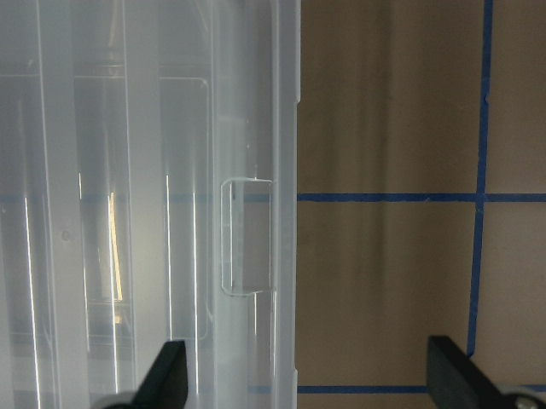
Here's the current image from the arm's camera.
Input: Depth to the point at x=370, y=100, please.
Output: Depth: 17.8 inches.
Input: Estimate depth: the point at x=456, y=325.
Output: Roughly 19.0 inches.
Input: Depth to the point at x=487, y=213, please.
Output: I'd estimate 18.4 inches.
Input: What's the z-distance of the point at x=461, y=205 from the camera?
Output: Approximately 18.4 inches.
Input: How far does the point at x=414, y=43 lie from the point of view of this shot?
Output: Roughly 17.6 inches.
